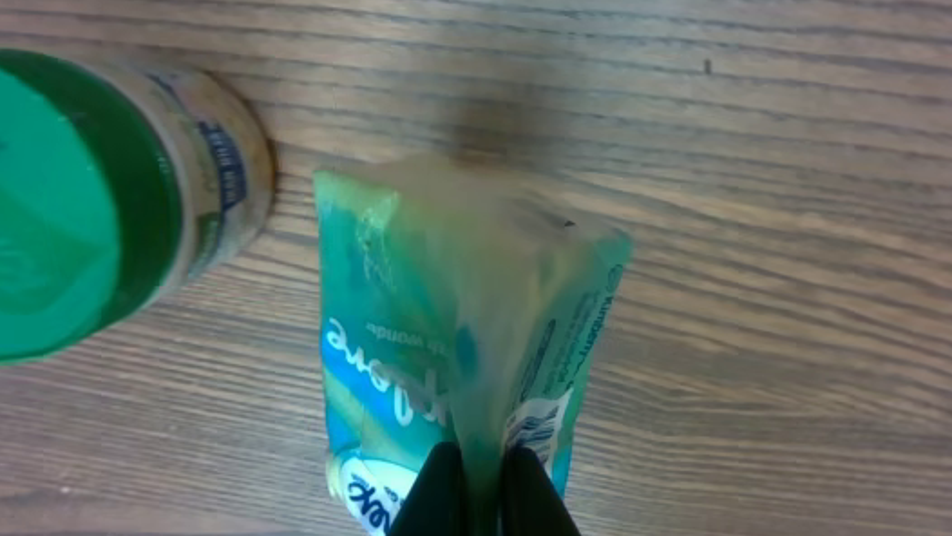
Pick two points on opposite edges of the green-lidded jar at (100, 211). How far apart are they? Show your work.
Actual size ≈ 6.2 cm
Edges: (100, 60), (100, 328)
Size in the image = 328 - 60 = 268 px
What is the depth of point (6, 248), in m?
0.119
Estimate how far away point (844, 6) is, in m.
0.181
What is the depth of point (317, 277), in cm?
20.8
